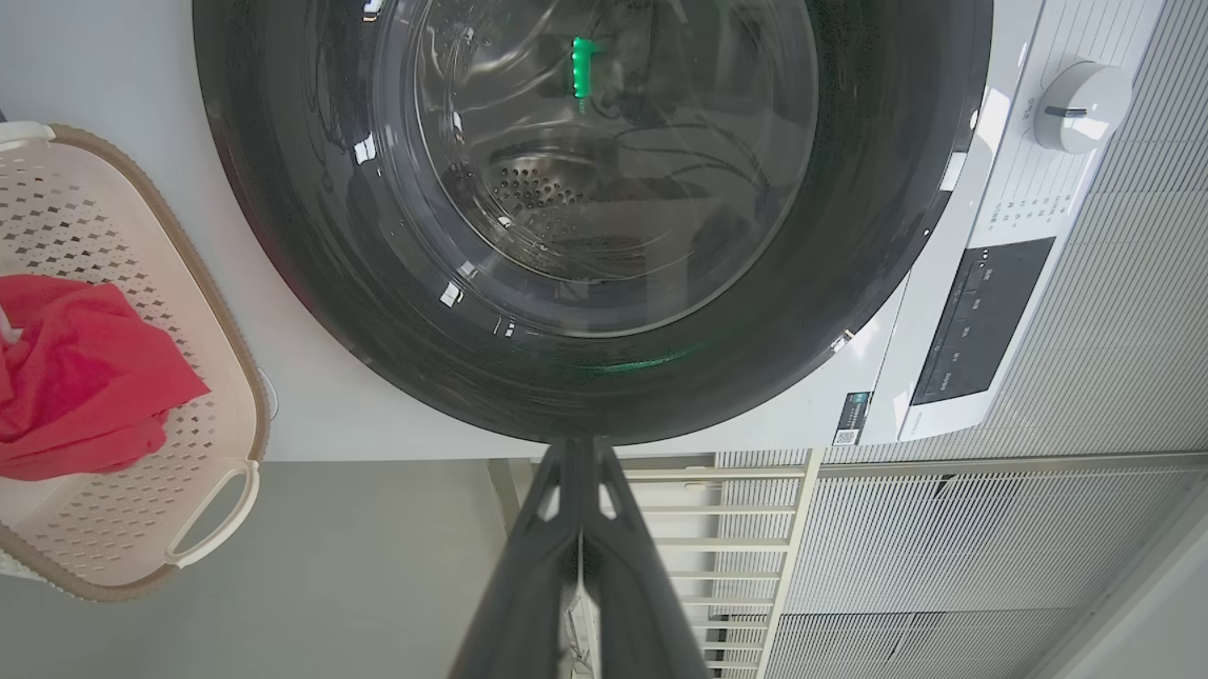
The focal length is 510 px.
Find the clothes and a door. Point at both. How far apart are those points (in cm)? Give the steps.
Clothes: at (41, 391), depth ≈ 30.4 cm
Door: at (325, 274), depth ≈ 36.9 cm
Difference across the image ≈ 17.1 cm
Depth difference = 36.9 - 30.4 = 6.5 cm
Straight-line distance = √(difference across the image² + depth difference²) = √(17.1² + 6.5²) = 18.3 cm
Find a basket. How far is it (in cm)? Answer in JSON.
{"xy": [219, 315], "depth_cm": 42.6}
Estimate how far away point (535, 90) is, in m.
0.371
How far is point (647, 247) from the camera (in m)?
0.406
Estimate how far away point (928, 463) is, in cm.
151.6
